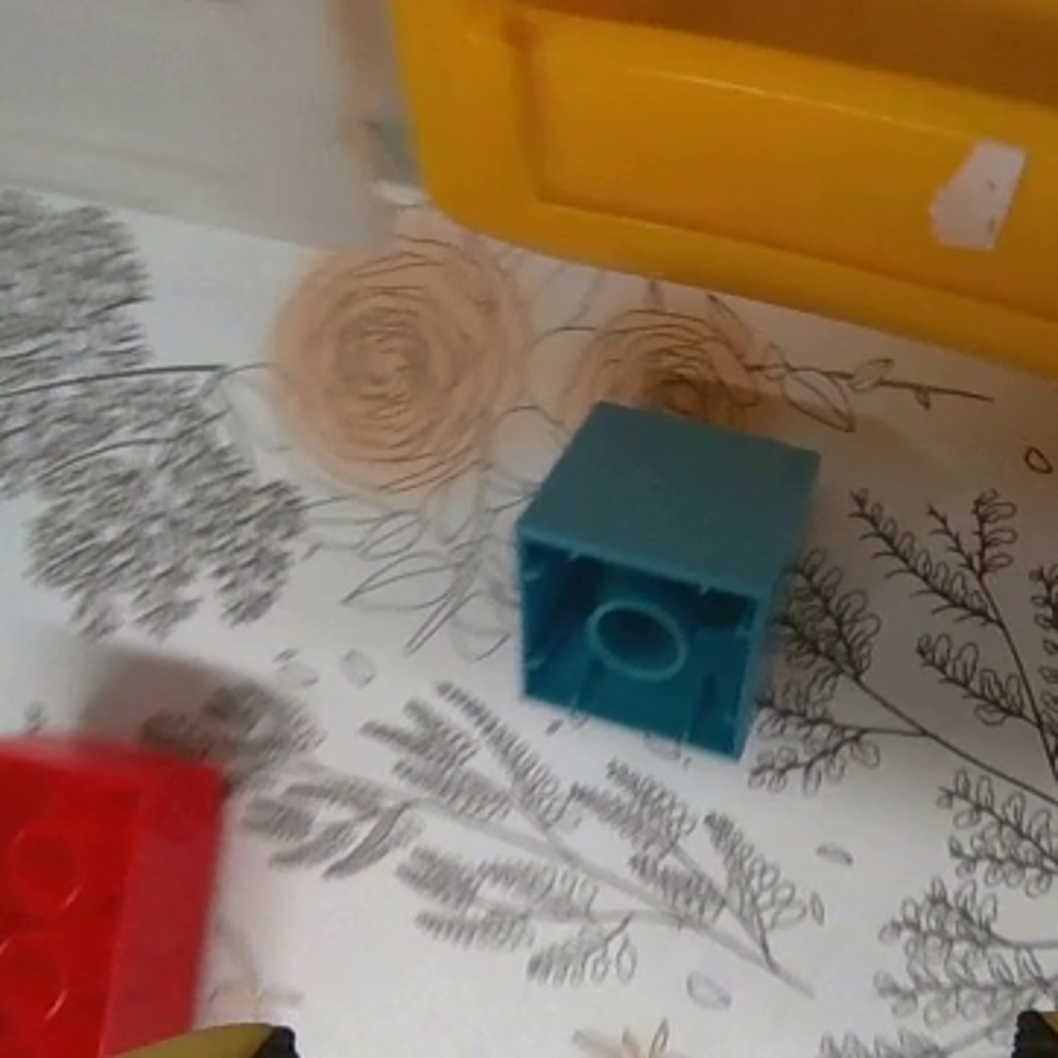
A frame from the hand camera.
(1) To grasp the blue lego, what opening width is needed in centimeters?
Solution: 3.2
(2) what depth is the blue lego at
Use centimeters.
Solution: 14.2
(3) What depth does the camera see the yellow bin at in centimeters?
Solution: 11.6
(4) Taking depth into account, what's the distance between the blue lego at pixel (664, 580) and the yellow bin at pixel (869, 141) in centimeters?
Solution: 5.5
